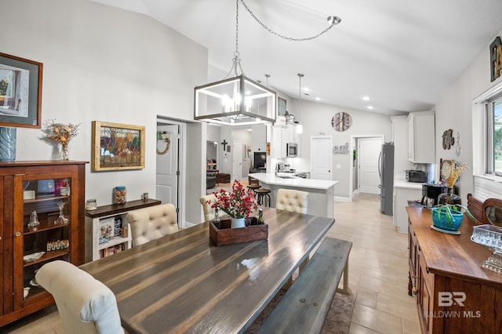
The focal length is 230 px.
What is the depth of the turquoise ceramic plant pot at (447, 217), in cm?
165.4
